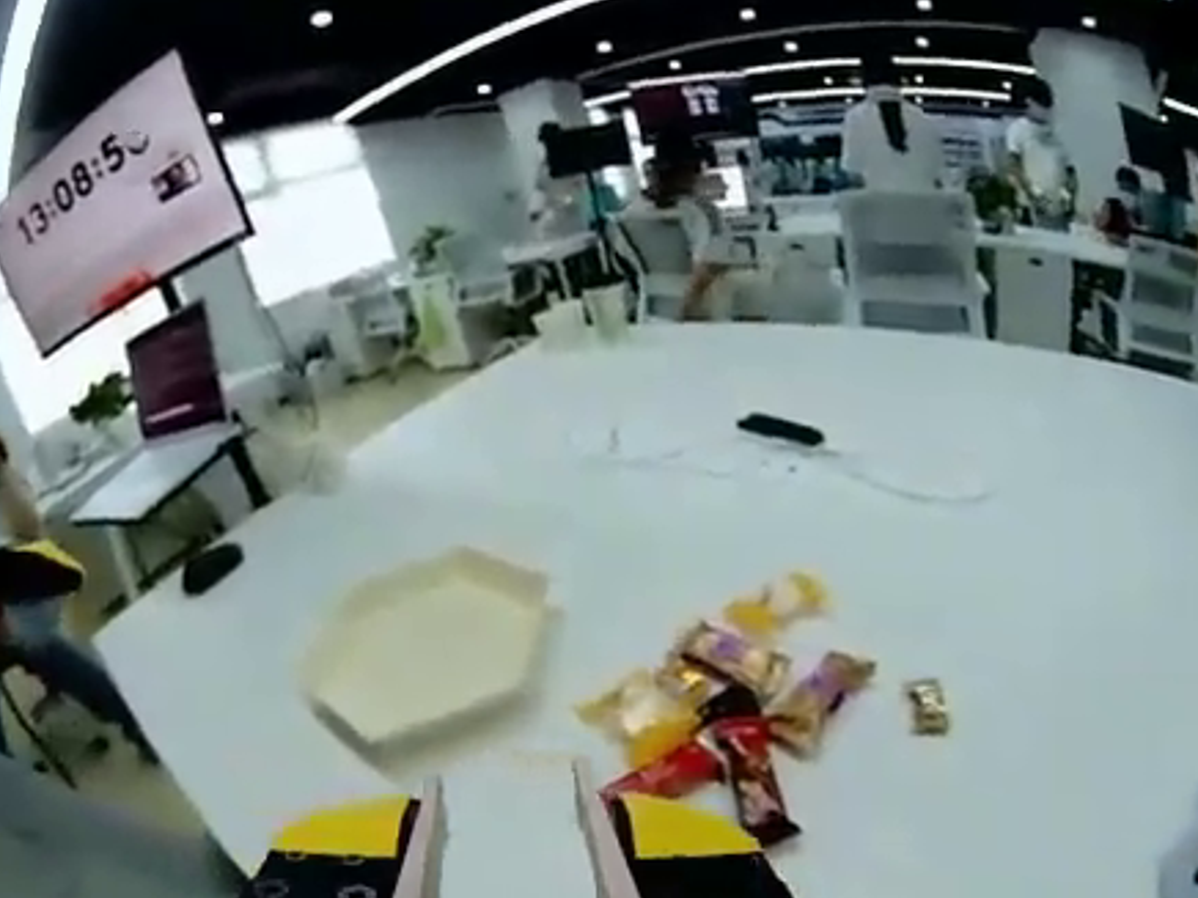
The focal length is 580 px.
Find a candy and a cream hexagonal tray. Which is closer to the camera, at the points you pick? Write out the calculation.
Candy: at (811, 701), depth ~ 31.6 cm
Cream hexagonal tray: at (427, 646), depth ~ 48.3 cm
Compare the depths: 31.6 < 48.3
Closer to the camera: candy
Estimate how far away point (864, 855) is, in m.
0.238
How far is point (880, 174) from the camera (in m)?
1.576
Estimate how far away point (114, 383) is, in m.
2.268
